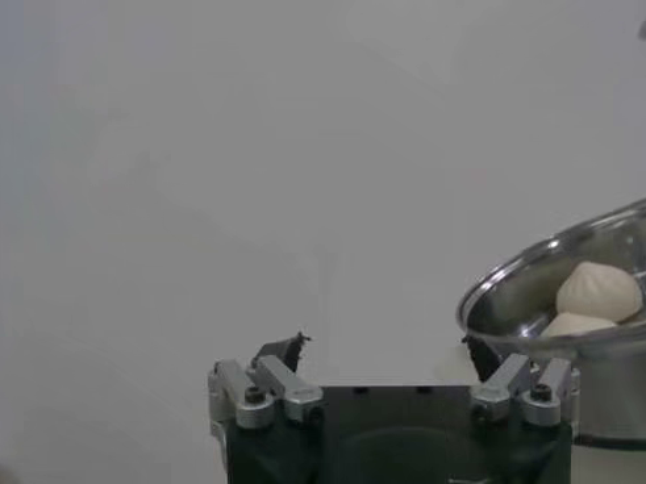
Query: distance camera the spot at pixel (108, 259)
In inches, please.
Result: 24.1
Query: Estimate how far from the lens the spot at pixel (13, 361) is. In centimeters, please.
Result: 62.6
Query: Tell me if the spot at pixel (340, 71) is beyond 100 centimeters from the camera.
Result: No.
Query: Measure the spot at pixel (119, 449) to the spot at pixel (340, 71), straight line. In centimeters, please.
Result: 60.5
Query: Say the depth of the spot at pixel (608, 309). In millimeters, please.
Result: 356
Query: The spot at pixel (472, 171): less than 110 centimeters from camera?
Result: Yes.
